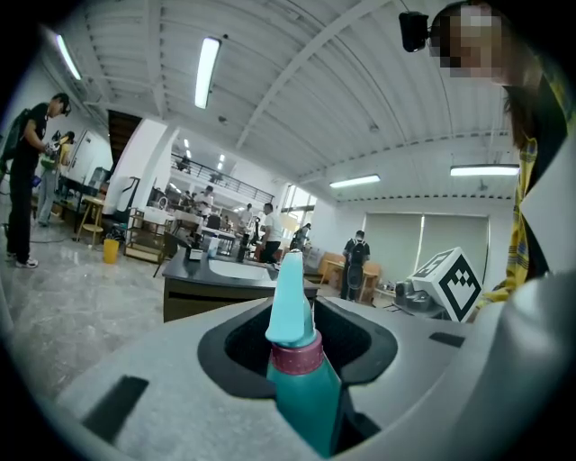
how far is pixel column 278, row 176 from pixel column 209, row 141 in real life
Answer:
1866mm
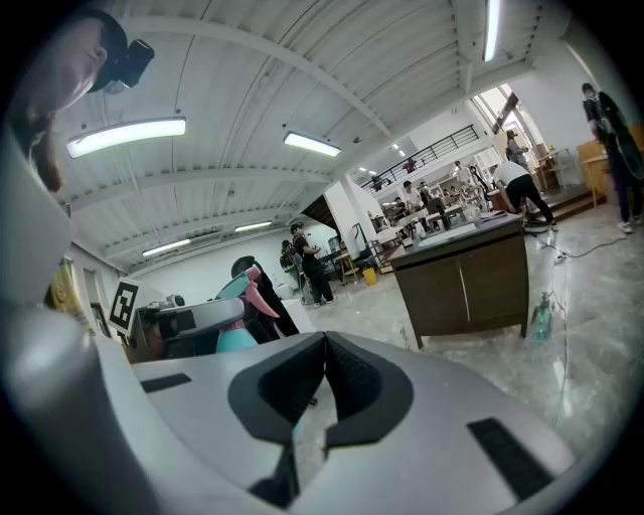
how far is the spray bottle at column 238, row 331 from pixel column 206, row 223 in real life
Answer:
4090mm
